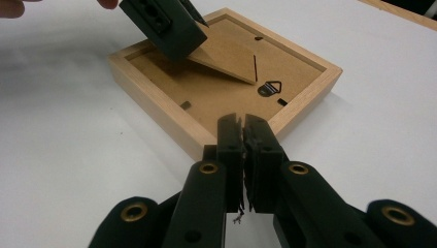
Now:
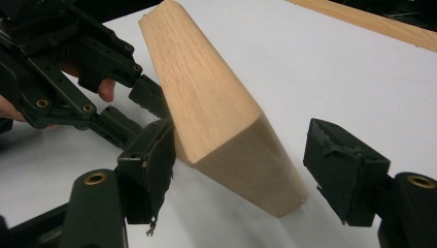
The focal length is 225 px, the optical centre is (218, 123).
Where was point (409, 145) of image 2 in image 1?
[384, 87]
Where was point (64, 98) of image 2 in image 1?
moved
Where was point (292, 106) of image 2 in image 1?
hidden
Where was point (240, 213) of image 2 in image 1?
hidden
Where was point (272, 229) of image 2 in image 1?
hidden
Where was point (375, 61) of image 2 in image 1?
[347, 18]
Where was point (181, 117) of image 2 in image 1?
moved
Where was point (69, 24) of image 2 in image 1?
out of view
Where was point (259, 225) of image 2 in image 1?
hidden
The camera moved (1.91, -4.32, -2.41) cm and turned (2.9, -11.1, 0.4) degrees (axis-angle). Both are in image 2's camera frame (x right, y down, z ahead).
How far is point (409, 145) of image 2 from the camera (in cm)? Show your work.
In image 1: (384, 87)
Lens distortion: small
With the camera's turn undone = (384, 87) rotated by (-2.9, 11.1, -0.4) degrees = (462, 91)
Shift in y = 91 - 145 = -54 px
Pixels from centre = 91 - 123 = -32 px
Depth = (focal length × move down - pixels from centre × move ahead) / shift = (225 × (-4.32) - (-32) × (-2.41)) / (-54) = (-972 - 77.12) / (-54) = -1049.12 / (-54) = 19.4 cm
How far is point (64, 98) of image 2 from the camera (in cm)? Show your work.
In image 1: it moved, so can't triangulate
Estimated depth ≈ 13.8 cm
